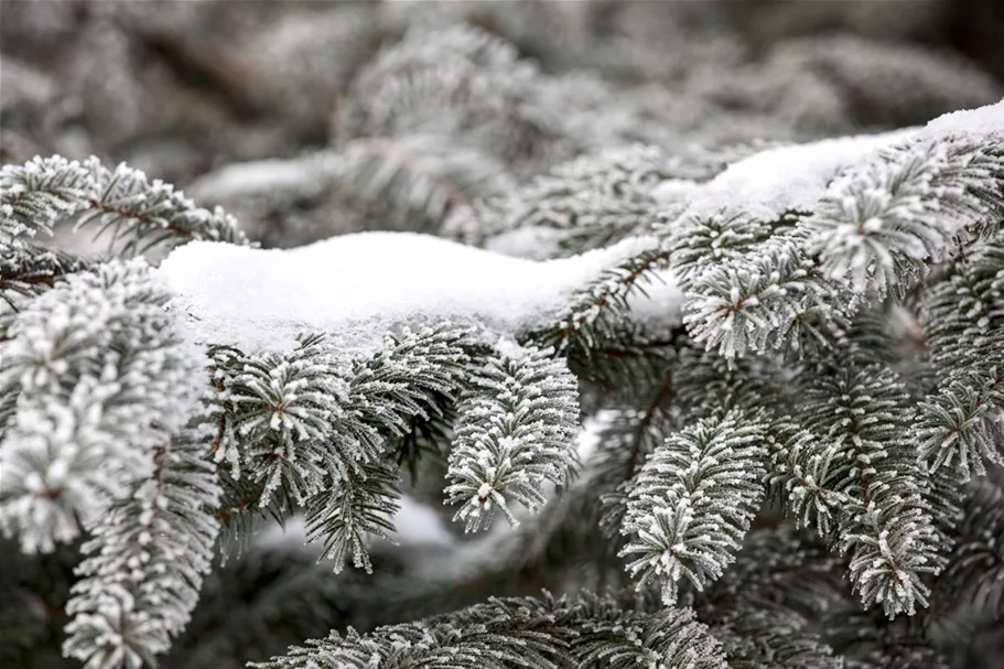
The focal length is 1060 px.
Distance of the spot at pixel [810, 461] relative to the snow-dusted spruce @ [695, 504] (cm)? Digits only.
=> 5.0
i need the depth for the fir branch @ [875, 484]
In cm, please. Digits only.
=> 36.6
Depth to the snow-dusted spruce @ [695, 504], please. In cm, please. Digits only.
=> 35.7
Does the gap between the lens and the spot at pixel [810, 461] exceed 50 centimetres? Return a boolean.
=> false
